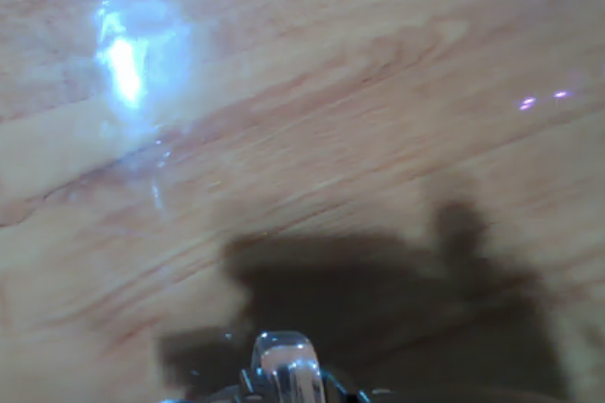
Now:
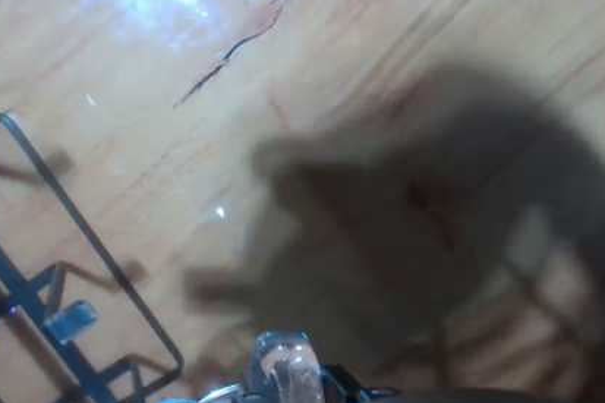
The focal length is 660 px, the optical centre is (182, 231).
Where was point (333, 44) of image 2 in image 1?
[73, 259]
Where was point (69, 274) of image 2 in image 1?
out of view
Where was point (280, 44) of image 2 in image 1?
[23, 241]
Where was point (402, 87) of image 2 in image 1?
[127, 322]
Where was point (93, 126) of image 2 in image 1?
out of view
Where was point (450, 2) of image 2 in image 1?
[192, 260]
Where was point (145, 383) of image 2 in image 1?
out of view
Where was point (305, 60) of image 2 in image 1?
[43, 265]
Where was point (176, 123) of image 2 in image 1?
out of view
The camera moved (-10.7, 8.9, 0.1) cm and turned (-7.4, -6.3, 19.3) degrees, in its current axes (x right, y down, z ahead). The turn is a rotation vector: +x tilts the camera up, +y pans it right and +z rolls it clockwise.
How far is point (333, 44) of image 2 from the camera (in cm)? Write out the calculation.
Match in image 1: (73, 259)
Lens distortion: small
With the camera's turn undone = (73, 259) rotated by (7.4, 6.3, -19.3) degrees = (146, 197)
Parallax in x = 146 − 333 = -187 px
Pixels from centre = 146 − 182 = -36 px
Depth = (focal length × move right − pixels from centre × move ahead) / parallax = (660 × (-10.7) − (-36) × 0.1) / (-187) = (-7062 − (-3.6)) / (-187) = -7058.4 / (-187) = 37.7 cm
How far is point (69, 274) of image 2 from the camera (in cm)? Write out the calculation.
Match in image 1: out of view, so can't triangulate
Estimated depth ≈ 42.5 cm
